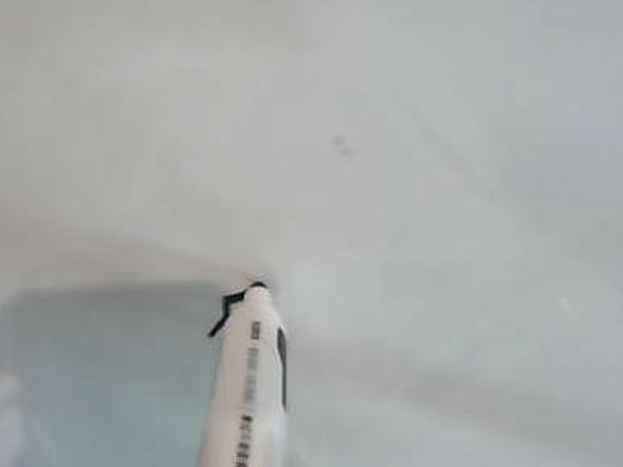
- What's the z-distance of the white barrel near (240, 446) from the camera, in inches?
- approximately 4.4in
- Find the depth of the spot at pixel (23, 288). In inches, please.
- approximately 10.6in
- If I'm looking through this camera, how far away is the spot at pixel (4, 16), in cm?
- approximately 27.7cm
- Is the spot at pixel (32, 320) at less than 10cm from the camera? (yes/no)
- no
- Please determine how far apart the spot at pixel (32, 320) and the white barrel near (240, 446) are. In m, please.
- approximately 0.180m
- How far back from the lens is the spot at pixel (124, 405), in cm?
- approximately 24.8cm
